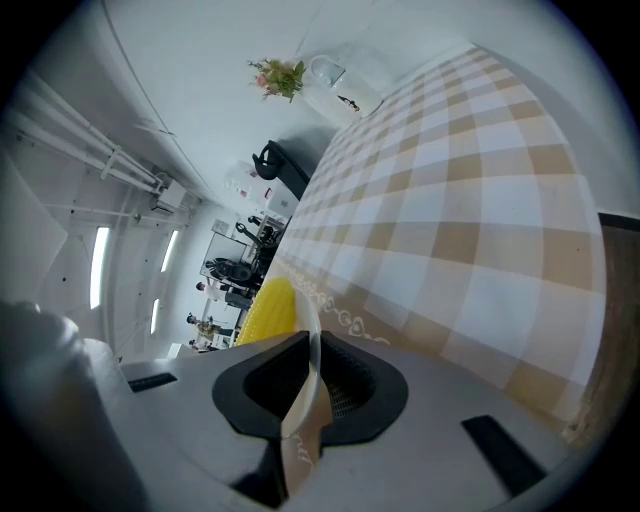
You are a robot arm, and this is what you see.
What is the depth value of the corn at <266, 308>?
126 mm

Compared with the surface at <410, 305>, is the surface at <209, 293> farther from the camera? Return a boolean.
True

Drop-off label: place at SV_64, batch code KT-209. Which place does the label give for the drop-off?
SV_64

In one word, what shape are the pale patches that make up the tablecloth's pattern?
Square

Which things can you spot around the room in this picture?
There is a table with a checked cloth, an ear of corn, a bunch of flowers, some people, ceiling lights and the gripper.

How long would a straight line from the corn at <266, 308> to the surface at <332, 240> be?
141 mm

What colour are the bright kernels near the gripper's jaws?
They are yellow.

